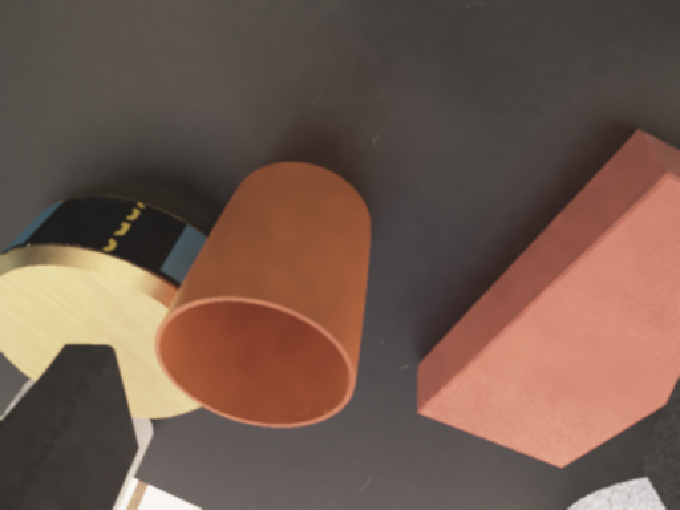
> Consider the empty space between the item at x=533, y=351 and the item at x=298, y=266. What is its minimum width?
About 44 millimetres.
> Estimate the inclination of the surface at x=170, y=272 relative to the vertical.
About 0°.
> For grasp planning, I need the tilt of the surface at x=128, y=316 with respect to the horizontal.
About 0°.
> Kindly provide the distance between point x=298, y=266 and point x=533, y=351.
About 86 millimetres.
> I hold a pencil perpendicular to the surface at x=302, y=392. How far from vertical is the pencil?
About 90°.
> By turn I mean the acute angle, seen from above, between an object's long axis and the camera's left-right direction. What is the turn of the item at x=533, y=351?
About 66°.
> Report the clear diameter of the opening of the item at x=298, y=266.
About 47 millimetres.
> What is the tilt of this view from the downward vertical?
About 41°.
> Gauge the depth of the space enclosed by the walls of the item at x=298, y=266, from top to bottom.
About 58 millimetres.
